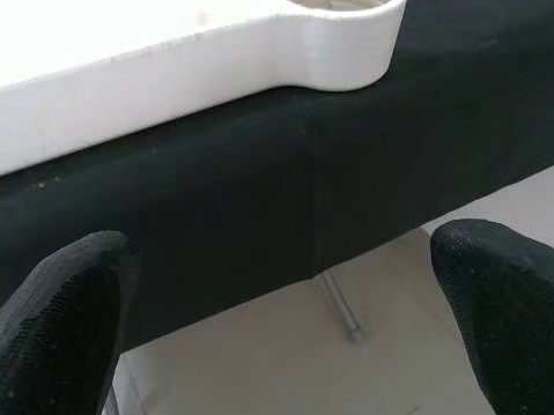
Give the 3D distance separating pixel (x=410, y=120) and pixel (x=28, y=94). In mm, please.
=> 196 millimetres
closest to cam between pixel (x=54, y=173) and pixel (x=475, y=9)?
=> pixel (x=54, y=173)
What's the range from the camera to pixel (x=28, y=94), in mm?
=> 191 millimetres
